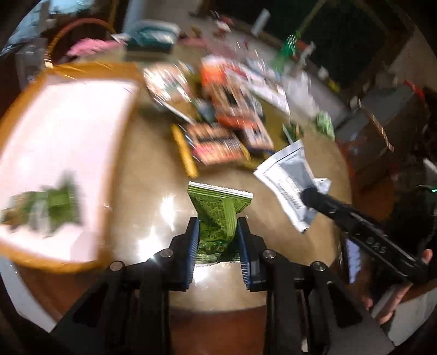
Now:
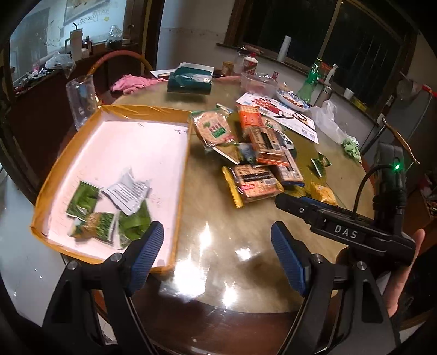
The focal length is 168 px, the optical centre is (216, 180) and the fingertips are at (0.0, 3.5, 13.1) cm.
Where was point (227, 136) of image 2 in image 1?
[183, 92]
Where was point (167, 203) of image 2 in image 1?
[100, 173]
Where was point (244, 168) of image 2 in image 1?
[201, 129]
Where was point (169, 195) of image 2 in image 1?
[104, 162]
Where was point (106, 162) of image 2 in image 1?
[45, 129]
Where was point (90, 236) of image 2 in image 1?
[19, 223]
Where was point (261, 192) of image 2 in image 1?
[222, 158]
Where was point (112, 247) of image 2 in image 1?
[37, 235]
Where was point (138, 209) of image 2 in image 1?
[64, 184]
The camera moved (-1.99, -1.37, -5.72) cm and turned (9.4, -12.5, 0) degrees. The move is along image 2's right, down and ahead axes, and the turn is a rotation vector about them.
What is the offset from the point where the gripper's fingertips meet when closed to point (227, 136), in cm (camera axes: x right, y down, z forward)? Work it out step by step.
In image 1: (183, 92)
Lens distortion: too large to triangulate
Estimated depth ≈ 33.0 cm
Right of the camera = (x - centre x) * depth / focal length = (227 - 216) * 33.0 / 168 = 2.2 cm
Down from the camera = (y - centre y) * depth / focal length = (136 - 180) * 33.0 / 168 = -8.6 cm
From the fingertips = (right, down, depth) - fingertips = (2.2, -8.6, 33.0) - (0.0, 3.5, 13.1) = (2.2, -12.1, 19.9) cm
Between the fingers? no
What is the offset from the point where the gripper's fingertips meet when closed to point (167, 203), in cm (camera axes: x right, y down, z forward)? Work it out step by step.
In image 1: (100, 173)
Lens distortion: too large to triangulate
Estimated depth ≈ 24.0 cm
Right of the camera ≈ -7.3 cm
Down from the camera ≈ 3.4 cm
From the fingertips = (right, down, depth) - fingertips = (-7.3, 3.4, 24.0) - (0.0, 3.5, 13.1) = (-7.3, -0.1, 10.9) cm
Between the fingers? no
